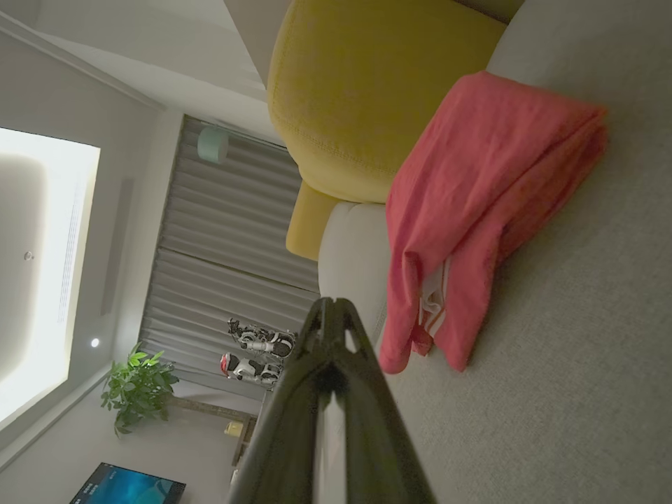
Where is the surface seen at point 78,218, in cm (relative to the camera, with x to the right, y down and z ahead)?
(-197.6, -26.2, 262.3)

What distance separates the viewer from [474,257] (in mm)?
234

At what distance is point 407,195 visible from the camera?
0.932ft

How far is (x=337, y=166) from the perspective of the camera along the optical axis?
635 mm

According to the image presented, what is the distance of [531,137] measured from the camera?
0.657ft

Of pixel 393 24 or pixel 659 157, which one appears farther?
pixel 393 24

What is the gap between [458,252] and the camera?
243 mm

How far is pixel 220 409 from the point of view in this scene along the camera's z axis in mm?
3319

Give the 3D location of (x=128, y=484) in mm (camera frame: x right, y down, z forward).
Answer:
(-1550, 1735, 2377)

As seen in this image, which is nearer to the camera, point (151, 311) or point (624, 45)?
point (624, 45)

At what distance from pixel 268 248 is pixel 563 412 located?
3779 millimetres

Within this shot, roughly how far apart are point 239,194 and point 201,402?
2.183 m

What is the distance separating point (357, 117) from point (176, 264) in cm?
374.2

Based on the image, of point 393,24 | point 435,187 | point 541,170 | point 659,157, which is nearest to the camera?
point 659,157

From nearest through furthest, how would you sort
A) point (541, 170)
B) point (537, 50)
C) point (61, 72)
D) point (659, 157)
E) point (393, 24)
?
1. point (659, 157)
2. point (541, 170)
3. point (537, 50)
4. point (393, 24)
5. point (61, 72)

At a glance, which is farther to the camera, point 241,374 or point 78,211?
point 241,374

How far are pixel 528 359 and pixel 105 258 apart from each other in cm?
393.8

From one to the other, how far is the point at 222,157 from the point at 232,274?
1.251 m

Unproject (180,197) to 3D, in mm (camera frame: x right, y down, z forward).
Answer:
(-1667, -587, 3749)

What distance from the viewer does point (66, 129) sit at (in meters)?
2.566

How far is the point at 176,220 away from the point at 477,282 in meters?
4.006

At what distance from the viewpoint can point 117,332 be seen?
379.3 centimetres

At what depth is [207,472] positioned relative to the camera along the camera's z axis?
2731 millimetres
